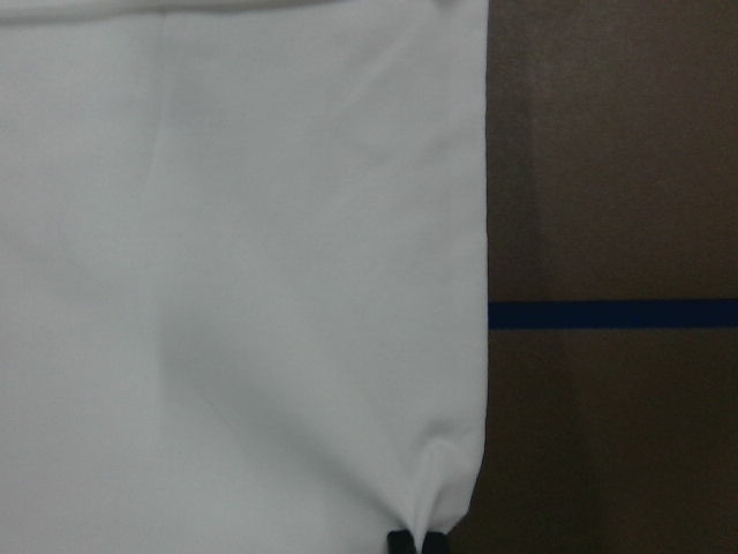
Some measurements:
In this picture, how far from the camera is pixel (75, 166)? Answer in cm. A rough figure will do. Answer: About 21 centimeters.
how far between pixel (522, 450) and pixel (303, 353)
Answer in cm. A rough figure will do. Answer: Roughly 8 centimeters.
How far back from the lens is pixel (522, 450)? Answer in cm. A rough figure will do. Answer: It's 19 centimeters away.
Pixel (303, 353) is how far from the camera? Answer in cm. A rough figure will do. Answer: It's 19 centimeters away.
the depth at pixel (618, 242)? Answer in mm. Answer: Estimated at 187 millimeters.
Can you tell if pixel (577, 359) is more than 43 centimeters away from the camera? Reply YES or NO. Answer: NO
